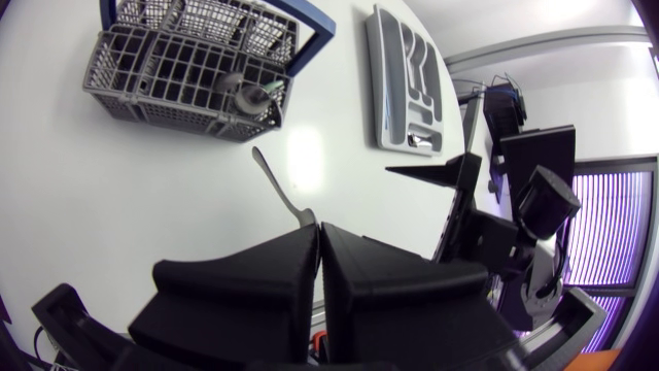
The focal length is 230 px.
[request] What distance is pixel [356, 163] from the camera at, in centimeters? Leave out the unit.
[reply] 45.6
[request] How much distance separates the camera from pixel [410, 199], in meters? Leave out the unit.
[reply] 0.559
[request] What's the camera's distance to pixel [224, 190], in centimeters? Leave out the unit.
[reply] 31.2
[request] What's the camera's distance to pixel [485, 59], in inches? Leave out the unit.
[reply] 25.9
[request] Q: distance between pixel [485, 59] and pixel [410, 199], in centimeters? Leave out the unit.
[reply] 65.0
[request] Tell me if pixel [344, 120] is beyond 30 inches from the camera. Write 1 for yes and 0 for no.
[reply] 0
